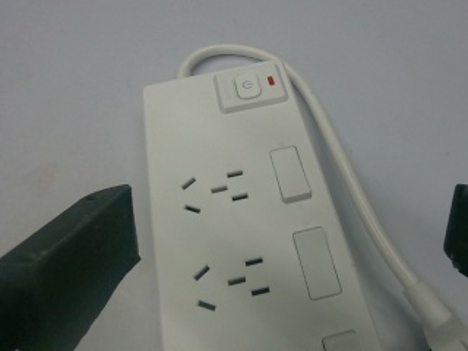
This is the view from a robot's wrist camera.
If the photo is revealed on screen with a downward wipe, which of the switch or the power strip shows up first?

the switch

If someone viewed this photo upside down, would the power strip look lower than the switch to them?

no

